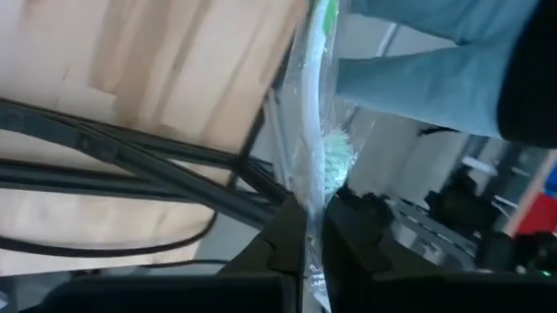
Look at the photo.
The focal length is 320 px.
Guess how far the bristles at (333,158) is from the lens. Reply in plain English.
I'd say 9.5 cm.
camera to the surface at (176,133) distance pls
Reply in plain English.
Approximately 39.2 cm.
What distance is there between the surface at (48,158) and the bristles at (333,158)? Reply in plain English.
That's roughly 31.6 cm.
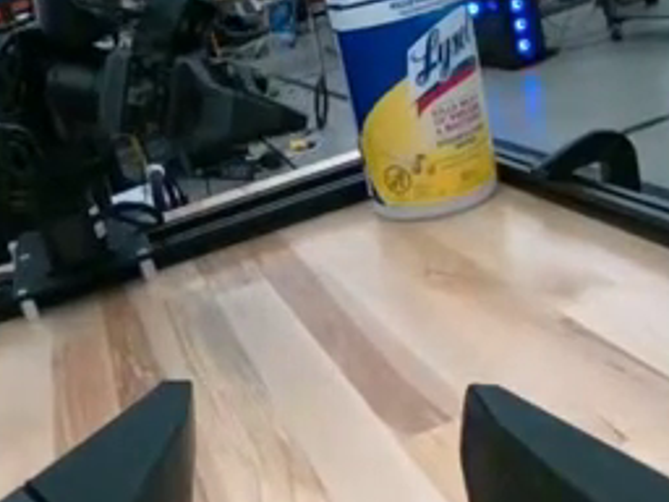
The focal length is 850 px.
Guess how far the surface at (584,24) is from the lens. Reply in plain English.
I'd say 563.4 cm.
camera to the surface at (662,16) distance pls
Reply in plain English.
Approximately 513.5 cm.
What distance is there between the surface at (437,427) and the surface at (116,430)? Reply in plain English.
That's roughly 35.9 cm.
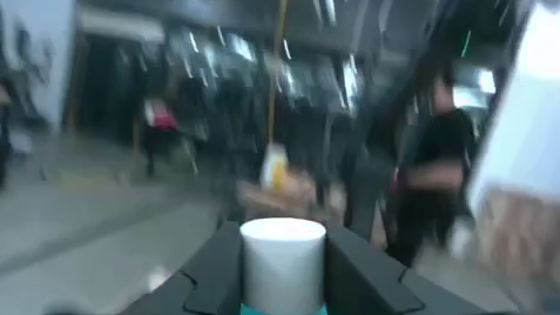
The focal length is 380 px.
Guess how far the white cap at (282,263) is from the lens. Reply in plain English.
I'd say 9.0 cm.
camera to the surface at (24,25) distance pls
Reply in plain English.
Approximately 413.8 cm.
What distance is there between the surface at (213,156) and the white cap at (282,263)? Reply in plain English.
That's roughly 485.4 cm.
